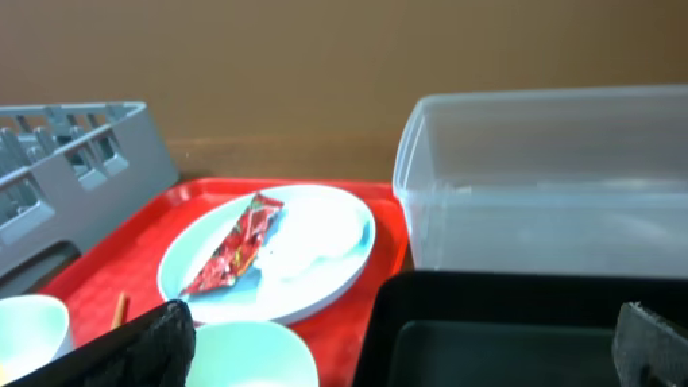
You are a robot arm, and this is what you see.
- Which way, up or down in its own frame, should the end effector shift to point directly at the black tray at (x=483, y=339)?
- Down.
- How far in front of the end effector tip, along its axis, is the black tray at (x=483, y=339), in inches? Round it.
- About 6 inches.
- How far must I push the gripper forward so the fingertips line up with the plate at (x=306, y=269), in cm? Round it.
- About 23 centimetres.
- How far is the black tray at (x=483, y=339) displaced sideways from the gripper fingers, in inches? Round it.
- Right 2 inches.
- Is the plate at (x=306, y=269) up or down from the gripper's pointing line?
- Down.
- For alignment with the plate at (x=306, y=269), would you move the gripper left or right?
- Left.
